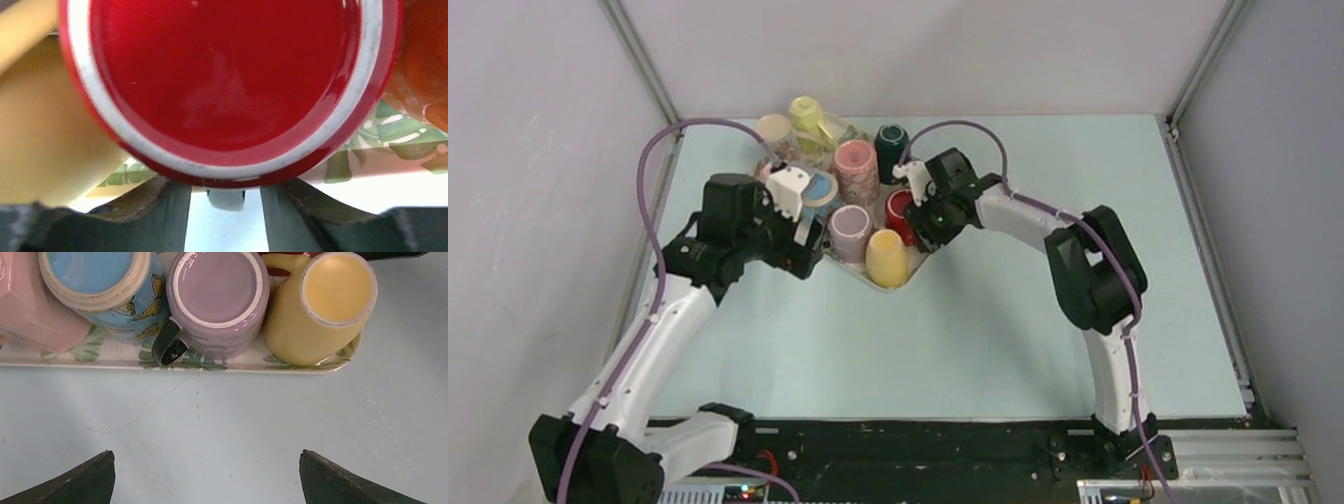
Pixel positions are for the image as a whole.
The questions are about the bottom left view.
How far is it, along the gripper's heading, from the fingertips to the leaf-patterned tray near x=110, y=358? Write numbers in words.
Nineteen centimetres.
What lateral offset separates the leaf-patterned tray near x=110, y=358 from the gripper's fingertips? Write numbers in words.
Eleven centimetres left.
